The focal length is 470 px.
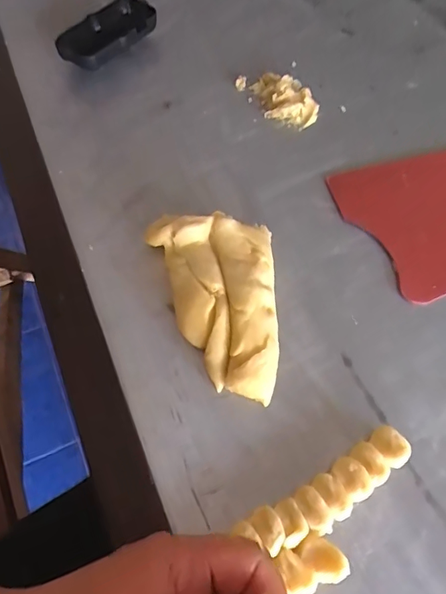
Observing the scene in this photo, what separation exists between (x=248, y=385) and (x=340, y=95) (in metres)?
0.312

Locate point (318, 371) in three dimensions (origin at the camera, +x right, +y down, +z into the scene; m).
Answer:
(0.066, 0.052, 0.329)

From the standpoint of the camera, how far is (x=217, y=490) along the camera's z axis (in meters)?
0.297

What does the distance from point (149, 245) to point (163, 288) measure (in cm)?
3.7

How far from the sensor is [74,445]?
103.3 cm

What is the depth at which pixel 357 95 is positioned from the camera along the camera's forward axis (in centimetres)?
46.4

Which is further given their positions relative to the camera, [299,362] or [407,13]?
[407,13]

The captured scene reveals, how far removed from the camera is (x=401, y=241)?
0.374 meters

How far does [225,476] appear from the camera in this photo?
0.300 metres

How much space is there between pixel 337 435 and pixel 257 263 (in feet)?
0.441

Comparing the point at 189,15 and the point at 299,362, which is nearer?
the point at 299,362

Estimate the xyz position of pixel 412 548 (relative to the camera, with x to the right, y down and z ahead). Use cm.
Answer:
(11.2, 14.9, 27.9)

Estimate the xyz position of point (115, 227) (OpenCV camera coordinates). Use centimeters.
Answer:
(-9.0, -5.8, 39.5)

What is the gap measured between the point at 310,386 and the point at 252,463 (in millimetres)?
64

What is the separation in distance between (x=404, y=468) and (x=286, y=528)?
85 millimetres

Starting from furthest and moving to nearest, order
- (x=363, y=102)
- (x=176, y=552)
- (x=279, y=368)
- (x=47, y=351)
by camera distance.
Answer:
(x=47, y=351) → (x=363, y=102) → (x=279, y=368) → (x=176, y=552)

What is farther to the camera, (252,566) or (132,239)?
(132,239)

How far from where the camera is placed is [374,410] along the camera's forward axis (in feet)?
1.040

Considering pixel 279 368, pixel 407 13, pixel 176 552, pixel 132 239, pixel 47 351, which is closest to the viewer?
pixel 176 552

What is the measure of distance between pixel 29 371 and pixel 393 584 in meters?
0.993

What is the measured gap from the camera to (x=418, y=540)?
11.04 inches

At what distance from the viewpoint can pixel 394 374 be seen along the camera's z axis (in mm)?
327

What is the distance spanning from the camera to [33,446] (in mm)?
1016
